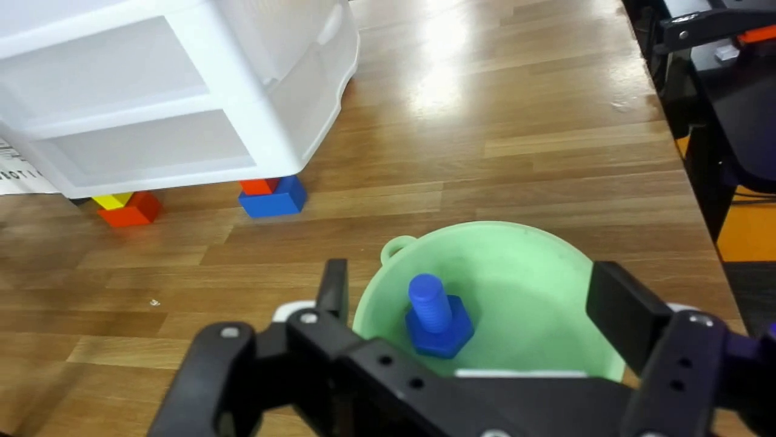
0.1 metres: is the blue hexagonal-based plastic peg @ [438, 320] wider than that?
No
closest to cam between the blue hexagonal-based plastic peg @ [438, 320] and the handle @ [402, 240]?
blue hexagonal-based plastic peg
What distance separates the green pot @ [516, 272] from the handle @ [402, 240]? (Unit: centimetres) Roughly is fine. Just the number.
9
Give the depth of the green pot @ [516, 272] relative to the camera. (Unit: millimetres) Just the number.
325
